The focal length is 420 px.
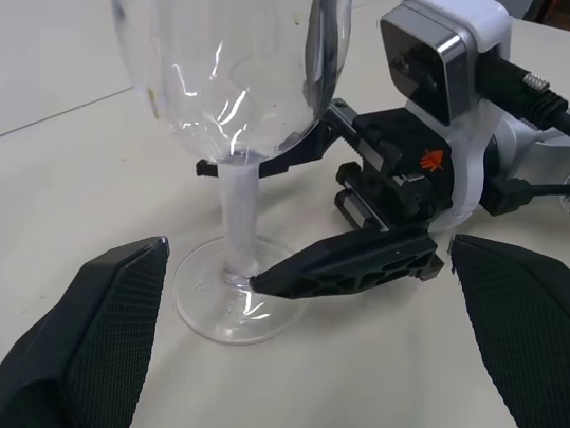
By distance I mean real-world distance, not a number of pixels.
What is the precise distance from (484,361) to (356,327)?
0.386 ft

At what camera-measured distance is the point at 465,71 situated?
0.504ft

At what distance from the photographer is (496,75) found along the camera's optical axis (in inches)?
5.93

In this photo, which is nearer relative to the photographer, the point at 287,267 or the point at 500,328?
the point at 500,328

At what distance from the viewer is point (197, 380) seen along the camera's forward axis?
176 millimetres

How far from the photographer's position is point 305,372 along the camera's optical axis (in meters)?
0.18

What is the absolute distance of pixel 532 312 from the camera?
0.07 meters

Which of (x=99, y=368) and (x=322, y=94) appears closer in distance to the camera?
(x=99, y=368)

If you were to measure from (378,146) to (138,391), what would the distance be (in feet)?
0.46

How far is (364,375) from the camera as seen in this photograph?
0.19 m

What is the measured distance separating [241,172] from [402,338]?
0.12 meters

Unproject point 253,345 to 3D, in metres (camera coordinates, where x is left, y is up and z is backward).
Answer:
(0.014, -0.060, -0.192)

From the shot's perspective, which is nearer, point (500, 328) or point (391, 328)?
point (500, 328)

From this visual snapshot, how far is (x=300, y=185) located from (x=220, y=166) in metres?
0.13

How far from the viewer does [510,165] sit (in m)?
0.21

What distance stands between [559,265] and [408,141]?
0.377 feet

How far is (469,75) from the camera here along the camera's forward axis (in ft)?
0.51

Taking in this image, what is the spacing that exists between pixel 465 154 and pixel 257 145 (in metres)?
0.10

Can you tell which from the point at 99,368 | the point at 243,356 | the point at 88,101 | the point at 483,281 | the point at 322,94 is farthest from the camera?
the point at 88,101

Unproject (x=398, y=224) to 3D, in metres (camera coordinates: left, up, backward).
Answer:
(-0.050, -0.005, -0.187)

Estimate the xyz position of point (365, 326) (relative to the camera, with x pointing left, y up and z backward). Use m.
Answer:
(-0.039, -0.055, -0.204)

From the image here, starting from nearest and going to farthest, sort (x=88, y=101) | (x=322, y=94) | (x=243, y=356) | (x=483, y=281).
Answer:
(x=483, y=281) → (x=322, y=94) → (x=243, y=356) → (x=88, y=101)

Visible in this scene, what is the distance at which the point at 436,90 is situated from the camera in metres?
0.16
